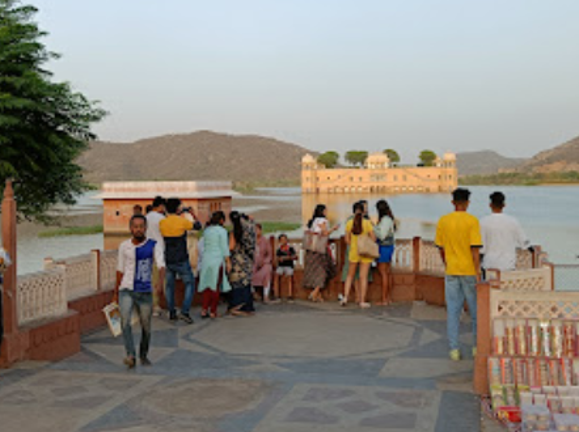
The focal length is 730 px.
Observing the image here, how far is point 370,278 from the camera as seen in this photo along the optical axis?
12.8m

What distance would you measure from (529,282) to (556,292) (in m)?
1.85

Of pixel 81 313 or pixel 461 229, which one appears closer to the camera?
pixel 461 229

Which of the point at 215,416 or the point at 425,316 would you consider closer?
the point at 215,416

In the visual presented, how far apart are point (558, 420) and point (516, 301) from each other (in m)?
1.53

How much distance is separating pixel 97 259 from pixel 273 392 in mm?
5224

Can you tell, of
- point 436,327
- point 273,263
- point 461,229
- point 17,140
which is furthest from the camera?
point 17,140

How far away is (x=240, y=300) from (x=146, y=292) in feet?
12.7

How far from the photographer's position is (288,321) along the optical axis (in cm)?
1107

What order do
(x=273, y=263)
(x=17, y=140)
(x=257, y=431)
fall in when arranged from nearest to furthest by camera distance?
1. (x=257, y=431)
2. (x=273, y=263)
3. (x=17, y=140)

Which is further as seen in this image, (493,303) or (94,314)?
(94,314)

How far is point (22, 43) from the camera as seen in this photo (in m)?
15.4

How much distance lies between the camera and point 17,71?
15.7m

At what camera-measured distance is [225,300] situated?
1211cm

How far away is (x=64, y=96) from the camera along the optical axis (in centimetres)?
1641

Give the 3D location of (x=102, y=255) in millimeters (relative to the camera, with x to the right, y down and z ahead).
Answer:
(-2977, 632, 11688)

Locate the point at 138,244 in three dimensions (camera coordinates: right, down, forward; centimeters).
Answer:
(-165, 30, 798)

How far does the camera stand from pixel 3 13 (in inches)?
673

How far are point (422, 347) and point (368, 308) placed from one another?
3052mm

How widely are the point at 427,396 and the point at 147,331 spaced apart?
321 centimetres

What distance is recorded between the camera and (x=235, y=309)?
11896mm

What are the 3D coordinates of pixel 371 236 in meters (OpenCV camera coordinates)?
(1.33, 0.33, 11.89)

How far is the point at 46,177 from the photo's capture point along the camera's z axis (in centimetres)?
1786
